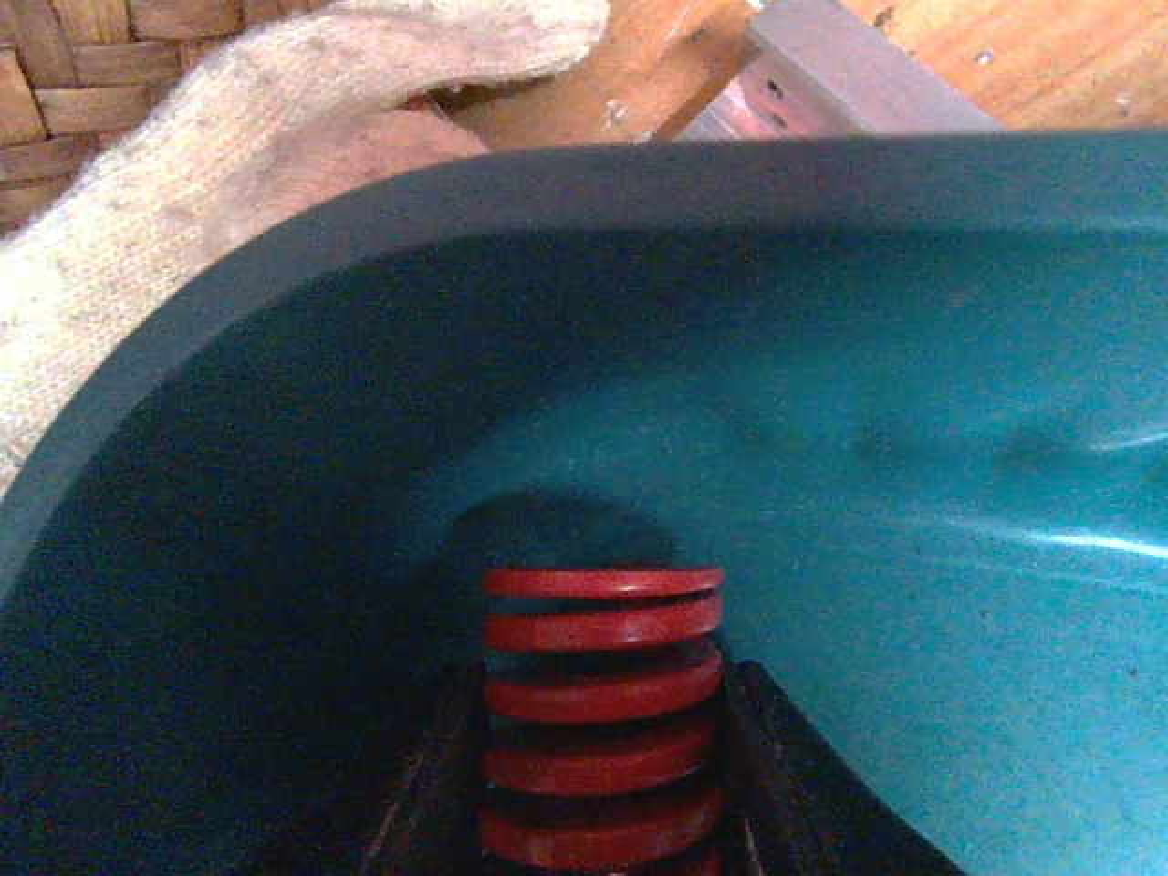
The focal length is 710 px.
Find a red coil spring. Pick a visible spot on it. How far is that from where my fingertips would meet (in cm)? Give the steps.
Where the fingertips would meet: pixel (601, 697), depth ≈ 9.5 cm
Red coil spring: pixel (603, 789), depth ≈ 7.4 cm
Forward = object depth − fingertip depth = 7.4 − 9.5 = -2.1 cm
Right of the fingertips ≈ 0.0 cm
Down from the fingertips ≈ 0.2 cm
Straight-line distance = √(forward² + right² + down²) = √((-2.1)² + 0.0² + 0.2²) = 2.1 cm
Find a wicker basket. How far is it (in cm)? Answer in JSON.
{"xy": [86, 64], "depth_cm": 9.6}
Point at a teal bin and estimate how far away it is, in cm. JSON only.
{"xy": [776, 424], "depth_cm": 7.9}
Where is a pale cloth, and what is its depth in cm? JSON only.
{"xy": [281, 114], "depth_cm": 9.6}
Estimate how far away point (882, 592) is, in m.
0.091
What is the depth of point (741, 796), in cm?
7.7
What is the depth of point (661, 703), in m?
0.077
